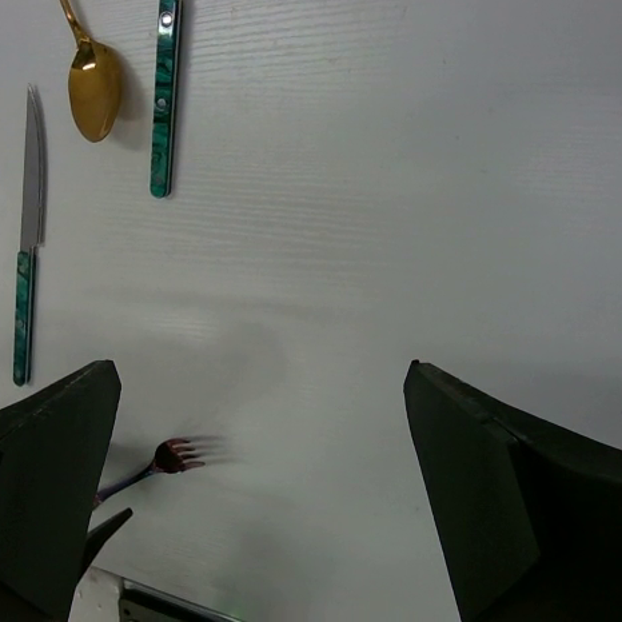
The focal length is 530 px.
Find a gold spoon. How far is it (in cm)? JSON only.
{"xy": [95, 68], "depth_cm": 31.6}
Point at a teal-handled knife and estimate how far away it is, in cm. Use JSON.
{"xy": [36, 151], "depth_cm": 37.2}
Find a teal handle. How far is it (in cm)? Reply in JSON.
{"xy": [27, 260], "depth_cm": 39.5}
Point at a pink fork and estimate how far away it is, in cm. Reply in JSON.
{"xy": [175, 455], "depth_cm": 39.3}
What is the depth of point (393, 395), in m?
0.316
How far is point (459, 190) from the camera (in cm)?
27.3
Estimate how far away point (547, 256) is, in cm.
26.5
